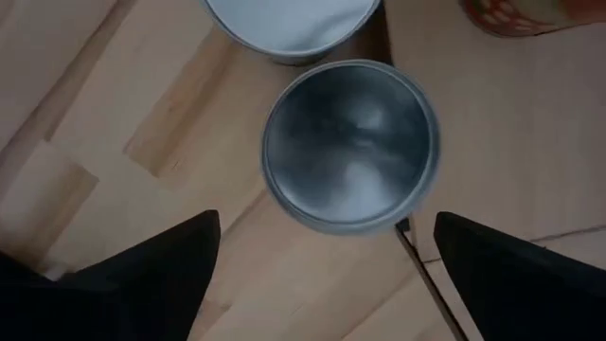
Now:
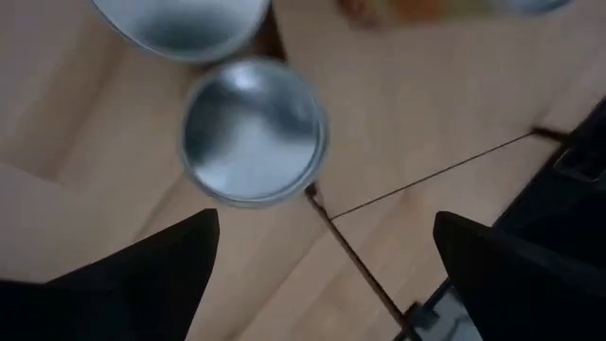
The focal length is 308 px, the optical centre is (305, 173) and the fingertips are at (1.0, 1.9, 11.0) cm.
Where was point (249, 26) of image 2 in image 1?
[359, 18]
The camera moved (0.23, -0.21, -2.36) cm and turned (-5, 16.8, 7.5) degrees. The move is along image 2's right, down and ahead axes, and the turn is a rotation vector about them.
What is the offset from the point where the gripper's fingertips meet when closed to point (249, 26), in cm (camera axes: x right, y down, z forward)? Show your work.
In image 1: (359, 18)
Lens distortion: small
With the camera's turn undone = (359, 18) rotated by (5, -16.8, -7.5) degrees = (245, -18)
Disparity in y = -18 - 26 = -44 px
Pixels from centre = -18 - 173 = -191 px
Depth = (focal length * move down - pixels from centre * move ahead) / disparity = (308 * (-0.21) - (-191) * (-2.36)) / (-44) = (-64.68 - 450.76) / (-44) = -515.44 / (-44) = 11.7 cm
Right of the camera = (x - centre x) * depth / focal length = (249 - 305) * 11.7 / 308 = -2.1 cm
Down from the camera = (y - centre y) * depth / focal length = (26 - 173) * 11.7 / 308 = -5.6 cm
Offset = (right, down, depth) - fingertips = (-2.1, -5.6, 11.7) - (1.0, 1.9, 11.0) = (-3.1, -7.5, 0.7) cm
Between the fingers? no
